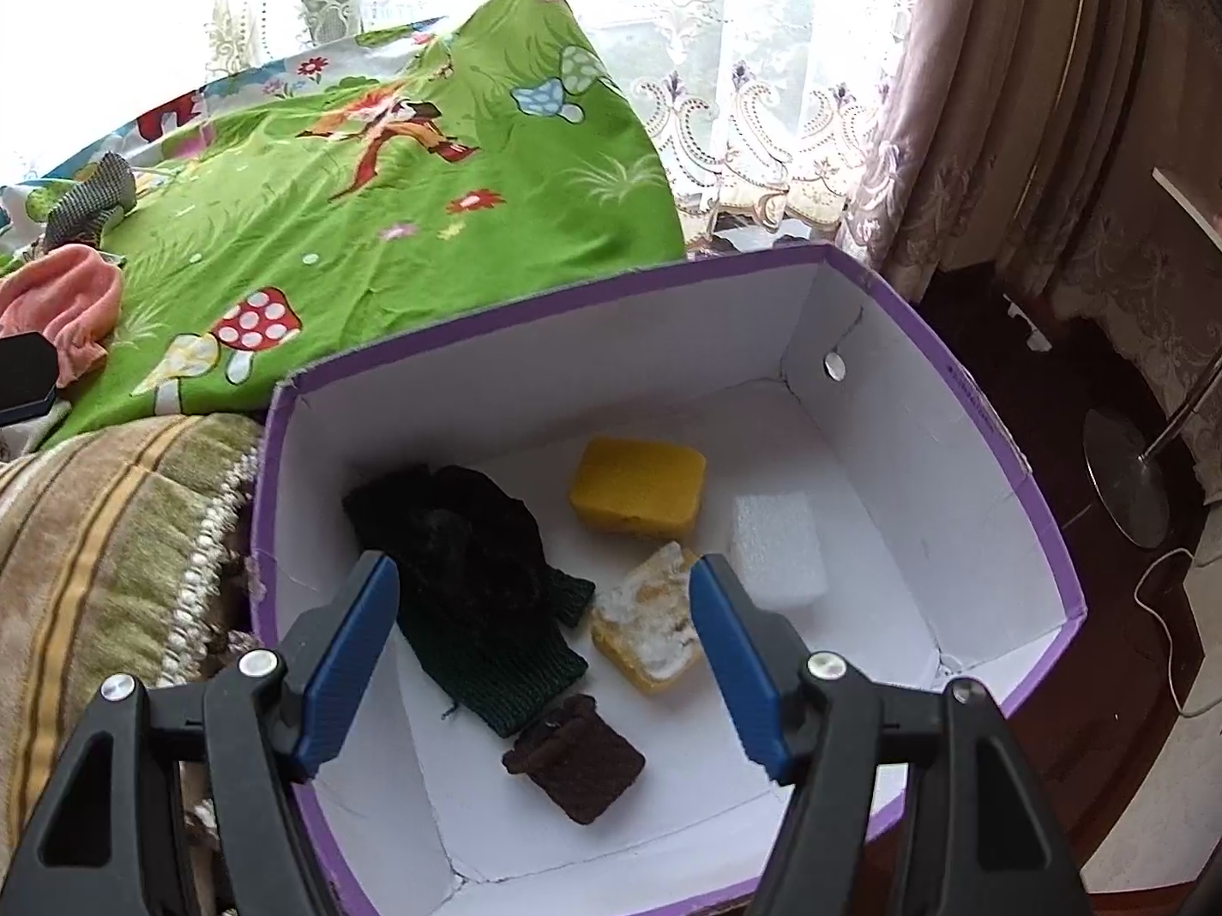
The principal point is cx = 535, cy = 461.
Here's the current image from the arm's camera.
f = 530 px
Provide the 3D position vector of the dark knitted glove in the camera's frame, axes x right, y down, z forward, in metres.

(-0.027, 0.071, 0.236)

